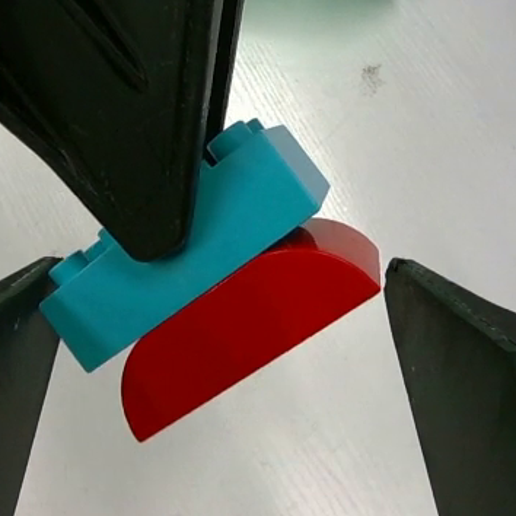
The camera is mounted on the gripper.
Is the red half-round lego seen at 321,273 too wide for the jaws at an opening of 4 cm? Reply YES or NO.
NO
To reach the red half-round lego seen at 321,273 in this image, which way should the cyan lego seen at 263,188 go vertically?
down
